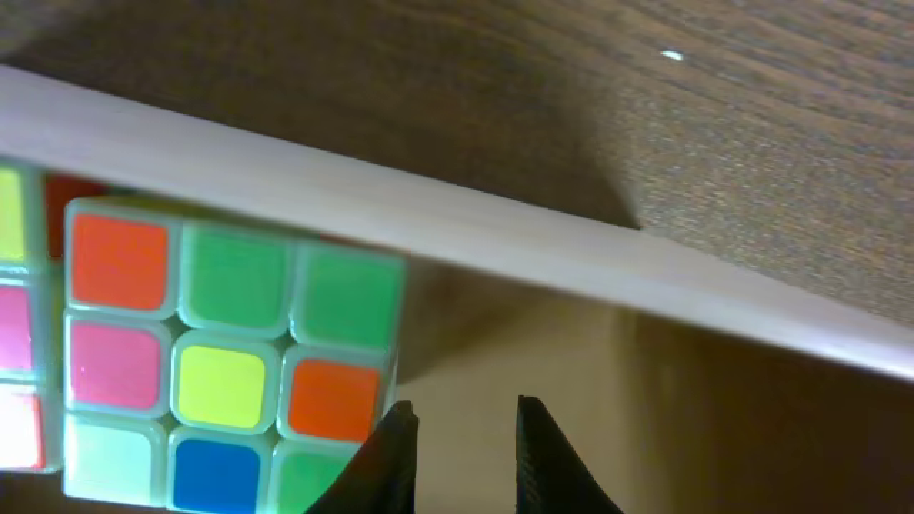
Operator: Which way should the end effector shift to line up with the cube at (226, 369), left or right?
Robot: Left.
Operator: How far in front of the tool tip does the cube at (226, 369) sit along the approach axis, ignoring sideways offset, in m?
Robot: 0.009 metres.
